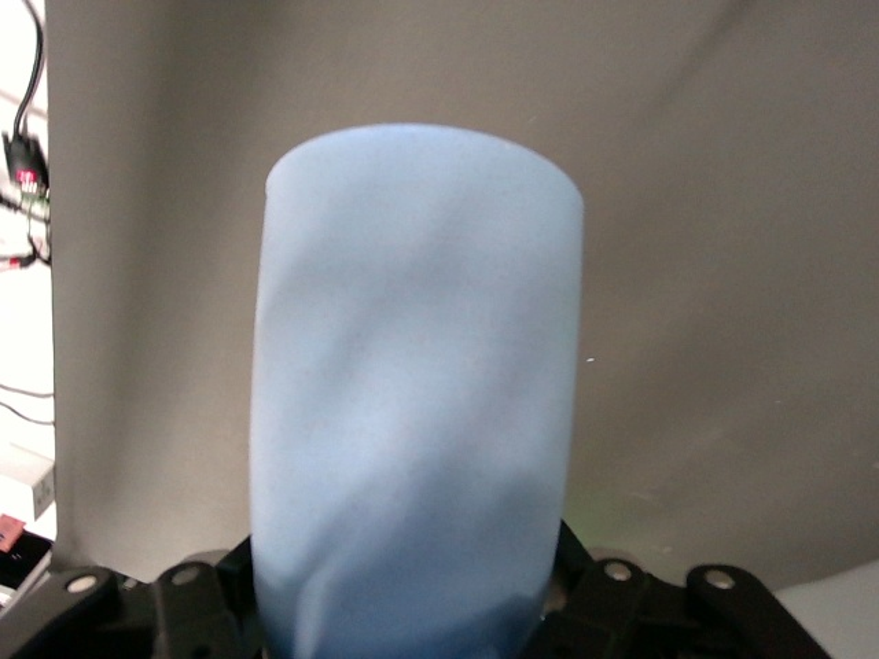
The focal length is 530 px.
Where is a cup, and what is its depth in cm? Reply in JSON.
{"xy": [419, 398], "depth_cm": 9.1}
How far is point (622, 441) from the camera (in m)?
0.699
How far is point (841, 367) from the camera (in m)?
0.567
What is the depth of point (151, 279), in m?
0.659
